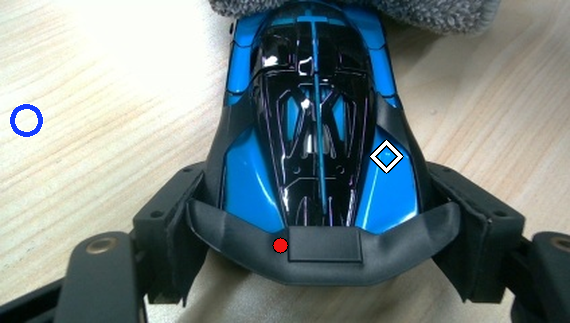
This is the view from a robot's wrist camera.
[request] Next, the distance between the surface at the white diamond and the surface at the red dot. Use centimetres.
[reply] ~3.7 cm
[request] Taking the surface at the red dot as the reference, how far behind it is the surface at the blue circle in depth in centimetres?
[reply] ~6.5 cm
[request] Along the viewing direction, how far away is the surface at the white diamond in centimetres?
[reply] ~7.7 cm
